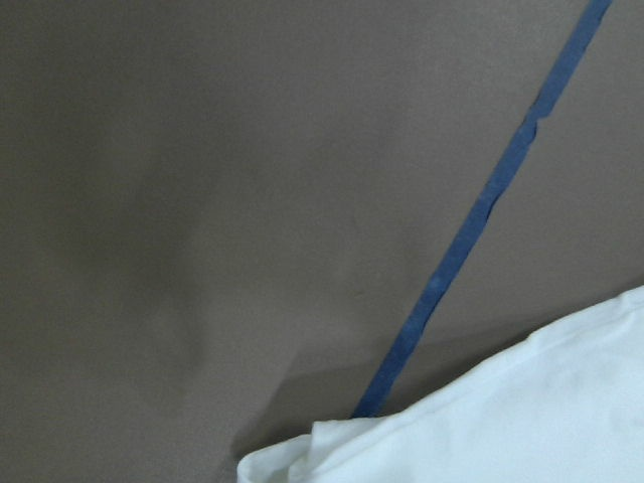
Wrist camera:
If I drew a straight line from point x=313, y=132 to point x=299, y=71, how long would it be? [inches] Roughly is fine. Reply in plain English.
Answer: The real-world distance between point x=313, y=132 and point x=299, y=71 is approximately 1 in.
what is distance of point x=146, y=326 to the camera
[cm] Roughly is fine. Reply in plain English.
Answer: The depth of point x=146, y=326 is 17 cm.
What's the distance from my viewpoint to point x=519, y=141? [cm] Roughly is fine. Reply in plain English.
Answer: From where the picture was taken, point x=519, y=141 is about 20 cm away.
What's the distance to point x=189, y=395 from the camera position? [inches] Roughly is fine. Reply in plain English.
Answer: In camera coordinates, point x=189, y=395 has a depth of 7 in.
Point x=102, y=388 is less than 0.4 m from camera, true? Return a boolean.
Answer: True
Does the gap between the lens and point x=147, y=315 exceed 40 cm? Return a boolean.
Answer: False
